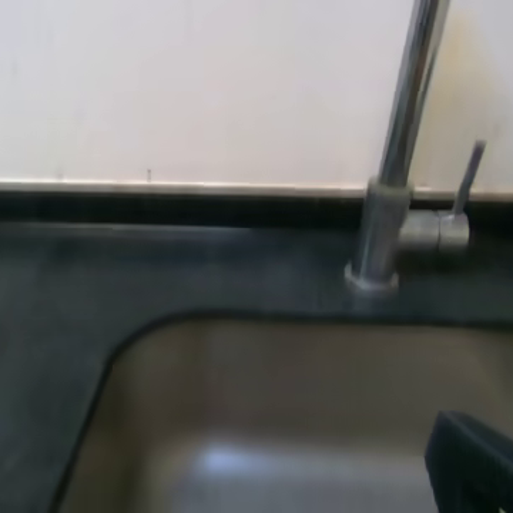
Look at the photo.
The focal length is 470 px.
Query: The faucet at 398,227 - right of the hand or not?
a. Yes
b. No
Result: a. Yes
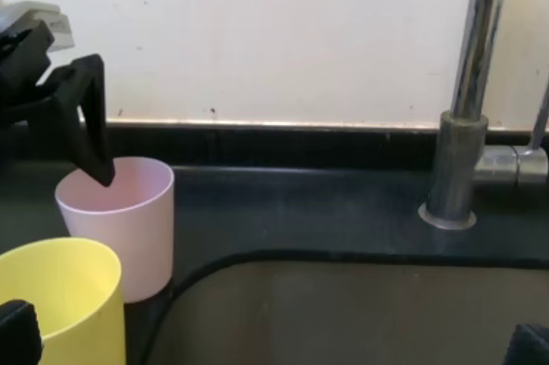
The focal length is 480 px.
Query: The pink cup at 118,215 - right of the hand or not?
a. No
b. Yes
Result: a. No
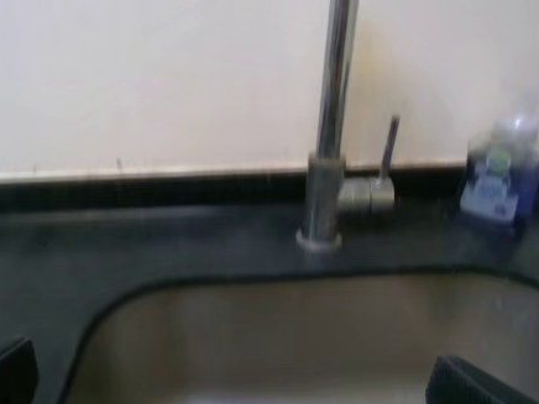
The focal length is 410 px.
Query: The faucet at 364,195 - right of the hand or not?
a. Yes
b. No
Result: a. Yes
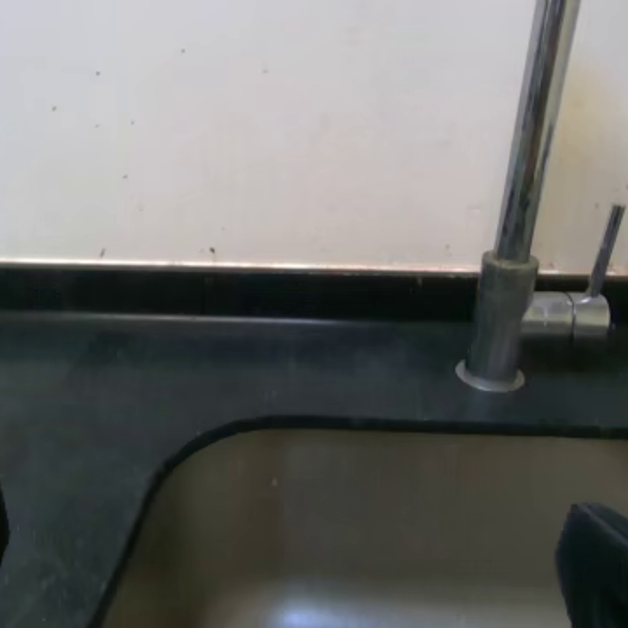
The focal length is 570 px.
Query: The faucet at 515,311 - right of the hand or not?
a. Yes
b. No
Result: a. Yes
